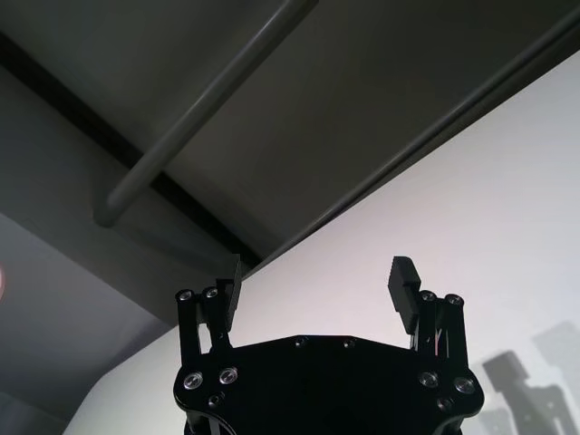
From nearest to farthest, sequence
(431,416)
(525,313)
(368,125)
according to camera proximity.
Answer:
(431,416) → (525,313) → (368,125)

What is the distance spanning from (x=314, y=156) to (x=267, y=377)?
861 mm

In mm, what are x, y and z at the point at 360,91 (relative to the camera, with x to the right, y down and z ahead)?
(163, -310, 853)

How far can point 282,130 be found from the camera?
0.904m

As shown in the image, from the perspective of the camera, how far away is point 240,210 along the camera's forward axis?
1.025m

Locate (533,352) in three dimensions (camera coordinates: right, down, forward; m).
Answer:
(0.132, 0.072, 0.194)

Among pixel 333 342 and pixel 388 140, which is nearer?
pixel 333 342

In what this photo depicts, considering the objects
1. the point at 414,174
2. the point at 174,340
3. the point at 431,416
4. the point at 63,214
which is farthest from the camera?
the point at 63,214

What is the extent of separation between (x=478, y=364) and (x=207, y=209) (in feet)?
2.992

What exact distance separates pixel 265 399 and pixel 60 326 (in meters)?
0.849

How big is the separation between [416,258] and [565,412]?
0.515 feet

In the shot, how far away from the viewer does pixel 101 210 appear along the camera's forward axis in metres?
0.771

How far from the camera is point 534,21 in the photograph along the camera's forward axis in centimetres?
77.3

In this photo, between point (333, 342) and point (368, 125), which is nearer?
point (333, 342)

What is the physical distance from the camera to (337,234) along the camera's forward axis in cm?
44.5

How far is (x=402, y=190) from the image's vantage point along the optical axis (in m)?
0.401

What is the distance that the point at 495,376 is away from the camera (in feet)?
0.656

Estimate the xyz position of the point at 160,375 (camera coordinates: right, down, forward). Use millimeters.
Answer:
(-205, 241, 555)

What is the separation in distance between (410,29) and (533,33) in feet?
0.905

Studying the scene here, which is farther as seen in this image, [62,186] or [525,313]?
[62,186]

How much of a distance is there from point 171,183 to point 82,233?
33.3 centimetres

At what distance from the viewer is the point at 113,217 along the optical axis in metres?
0.780

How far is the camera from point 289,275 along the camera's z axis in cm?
46.5
